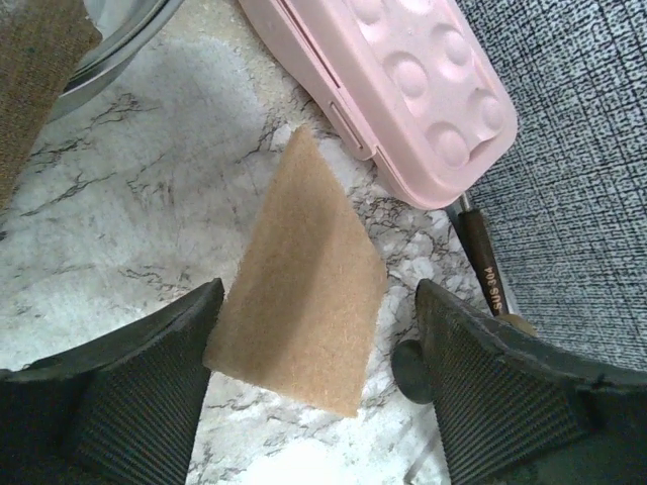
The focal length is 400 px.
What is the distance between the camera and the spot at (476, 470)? It's 9.4 cm away.
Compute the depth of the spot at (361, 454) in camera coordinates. I'd say 26.0 cm.
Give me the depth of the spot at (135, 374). Somewhere near 8.1 cm.
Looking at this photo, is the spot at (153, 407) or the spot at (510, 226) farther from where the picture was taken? My answer is the spot at (510, 226).
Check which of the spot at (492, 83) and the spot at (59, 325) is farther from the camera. The spot at (492, 83) is the farther one.
